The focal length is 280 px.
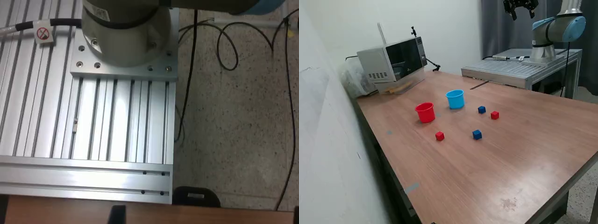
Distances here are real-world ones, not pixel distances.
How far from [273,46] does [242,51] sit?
0.500 feet

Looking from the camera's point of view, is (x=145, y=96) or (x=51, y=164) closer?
(x=51, y=164)

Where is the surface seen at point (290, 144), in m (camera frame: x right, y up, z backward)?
(0.618, -0.138, -1.260)

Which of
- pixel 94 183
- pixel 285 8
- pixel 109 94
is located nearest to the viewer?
pixel 94 183

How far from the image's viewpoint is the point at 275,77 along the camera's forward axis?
134.9 centimetres

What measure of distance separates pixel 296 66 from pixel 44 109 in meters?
1.25

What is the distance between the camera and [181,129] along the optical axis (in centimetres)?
128.9

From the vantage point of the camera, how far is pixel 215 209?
0.48 metres

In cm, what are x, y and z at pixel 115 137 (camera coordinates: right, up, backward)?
(-5.5, -4.2, -47.2)

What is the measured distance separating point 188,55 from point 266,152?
1.886ft

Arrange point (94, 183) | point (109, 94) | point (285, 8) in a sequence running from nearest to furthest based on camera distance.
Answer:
point (94, 183), point (109, 94), point (285, 8)

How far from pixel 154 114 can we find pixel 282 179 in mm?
963

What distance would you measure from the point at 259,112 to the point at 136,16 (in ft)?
3.48

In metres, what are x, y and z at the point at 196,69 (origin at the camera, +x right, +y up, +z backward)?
(0.230, 0.212, -1.375)

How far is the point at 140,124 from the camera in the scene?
1.571 feet

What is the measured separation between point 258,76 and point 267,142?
1.029 feet

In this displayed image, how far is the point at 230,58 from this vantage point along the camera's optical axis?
1384mm

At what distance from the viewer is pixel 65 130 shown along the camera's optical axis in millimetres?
477

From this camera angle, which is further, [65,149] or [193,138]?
[193,138]

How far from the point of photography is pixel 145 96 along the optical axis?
0.49 meters

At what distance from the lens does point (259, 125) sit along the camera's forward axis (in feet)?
4.22

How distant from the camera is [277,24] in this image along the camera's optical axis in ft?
4.69

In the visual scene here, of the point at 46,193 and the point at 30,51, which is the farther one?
the point at 30,51
